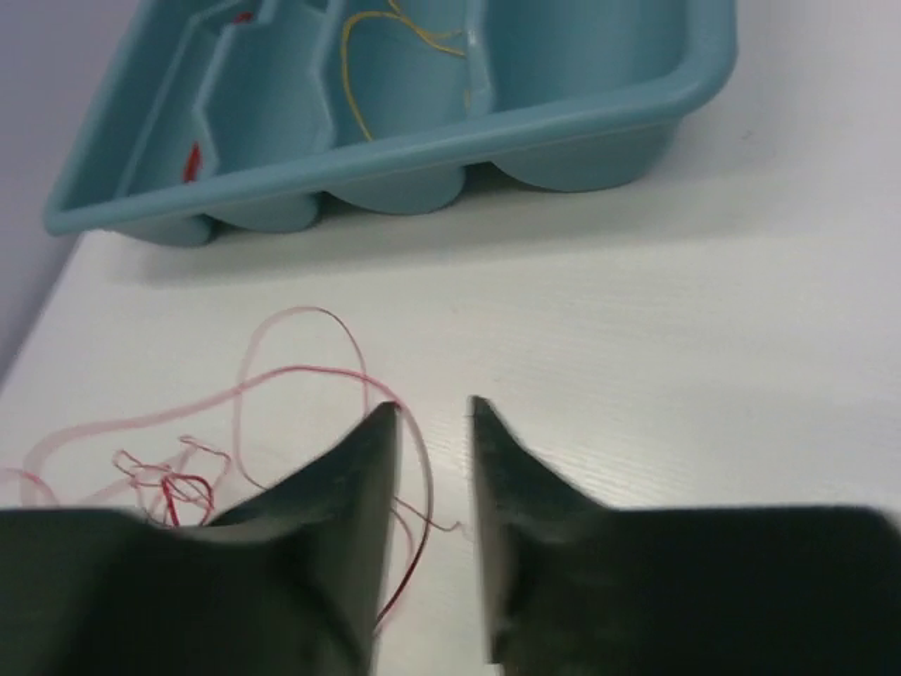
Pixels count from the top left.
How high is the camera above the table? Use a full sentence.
The camera is 27.9 cm above the table.
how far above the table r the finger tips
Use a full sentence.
The tool tip's height over the table is 15.2 cm.
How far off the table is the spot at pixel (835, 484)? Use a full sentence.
The spot at pixel (835, 484) is 0.0 cm above the table.
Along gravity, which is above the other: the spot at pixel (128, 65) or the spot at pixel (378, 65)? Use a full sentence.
The one that's higher is the spot at pixel (128, 65).
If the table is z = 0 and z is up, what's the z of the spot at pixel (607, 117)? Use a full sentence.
Relative to the table, the height of the spot at pixel (607, 117) is 8.9 cm.
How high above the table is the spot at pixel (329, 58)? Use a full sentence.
The spot at pixel (329, 58) is 7.2 cm above the table.
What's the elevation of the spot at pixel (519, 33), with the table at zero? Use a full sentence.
Relative to the table, the height of the spot at pixel (519, 33) is 4.3 cm.
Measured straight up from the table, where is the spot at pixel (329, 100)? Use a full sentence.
Relative to the table, the height of the spot at pixel (329, 100) is 6.3 cm.
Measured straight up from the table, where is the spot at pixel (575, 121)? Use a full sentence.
Relative to the table, the height of the spot at pixel (575, 121) is 9.0 cm.
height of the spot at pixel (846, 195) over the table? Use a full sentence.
Measured up from the table, the spot at pixel (846, 195) is at 0.0 cm.
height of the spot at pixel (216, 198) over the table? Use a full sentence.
Measured up from the table, the spot at pixel (216, 198) is at 8.8 cm.
